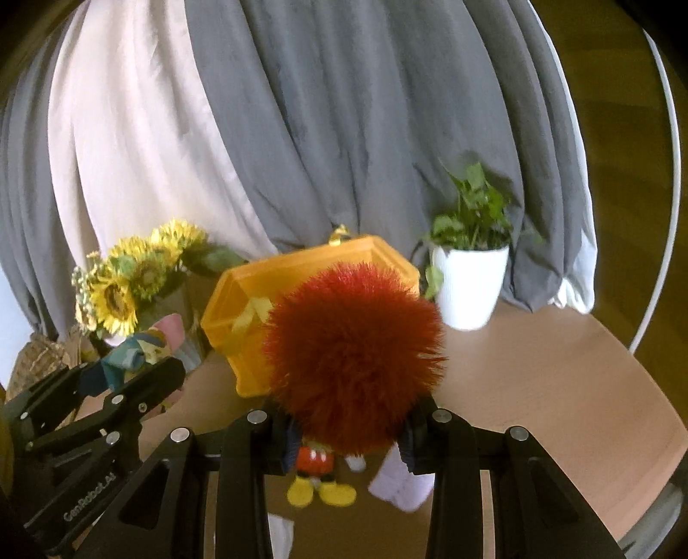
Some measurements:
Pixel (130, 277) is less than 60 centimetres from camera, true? Yes
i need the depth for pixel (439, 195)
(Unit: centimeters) Roughly 48.4 centimetres from the viewpoint.
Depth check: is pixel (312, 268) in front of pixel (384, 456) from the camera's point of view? No
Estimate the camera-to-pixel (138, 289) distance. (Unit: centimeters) Looks like 27.6 centimetres.
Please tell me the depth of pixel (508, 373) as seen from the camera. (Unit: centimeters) I'd estimate 32.9 centimetres.
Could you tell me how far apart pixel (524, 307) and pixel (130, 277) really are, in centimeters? It's about 67.2 centimetres.
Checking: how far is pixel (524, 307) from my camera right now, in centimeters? Estimated at 44.1 centimetres.
